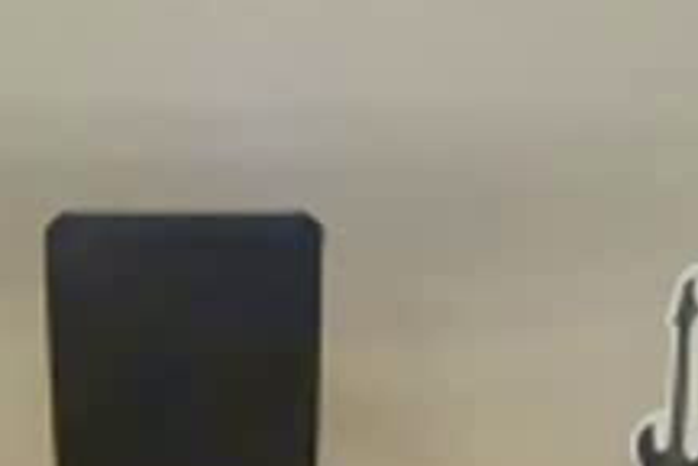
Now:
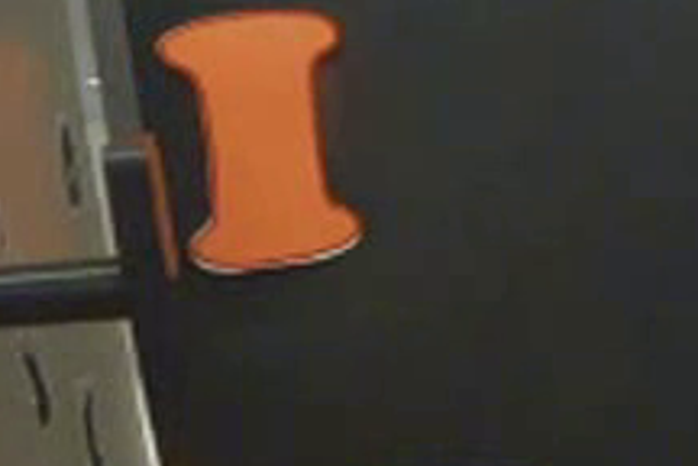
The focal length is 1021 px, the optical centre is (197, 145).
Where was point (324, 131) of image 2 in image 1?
hidden
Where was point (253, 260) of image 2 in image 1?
hidden
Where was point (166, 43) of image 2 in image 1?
hidden
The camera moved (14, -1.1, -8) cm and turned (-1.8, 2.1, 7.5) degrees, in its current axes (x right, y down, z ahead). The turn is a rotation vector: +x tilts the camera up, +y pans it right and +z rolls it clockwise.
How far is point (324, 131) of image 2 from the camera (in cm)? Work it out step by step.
Match in image 1: hidden, so can't triangulate
Depth ≈ 92.5 cm
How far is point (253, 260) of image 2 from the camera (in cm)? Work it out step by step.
Match in image 1: hidden, so can't triangulate
Depth ≈ 91.5 cm
